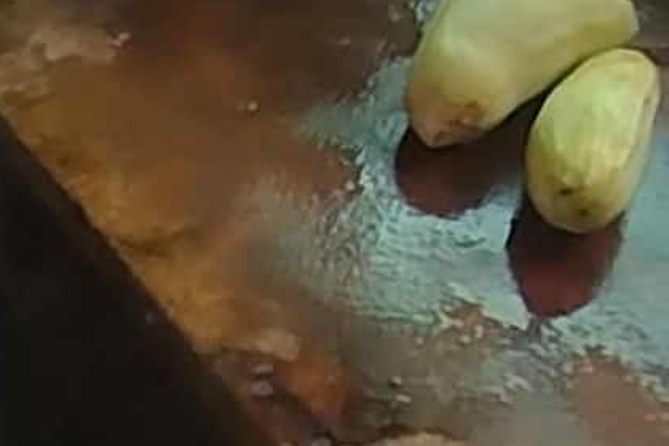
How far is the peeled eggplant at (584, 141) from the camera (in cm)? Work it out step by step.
Edges: (612, 48), (568, 232)
Real size ≈ 7.8 cm
Size in pixels = √((612 − 568)² + (232 − 48)²) = 189 px
Focal length ≈ 1160 px
Distance from the camera = focal length × real size / size in pixels = 1160 × 7.8 / 189 = 47.9 cm
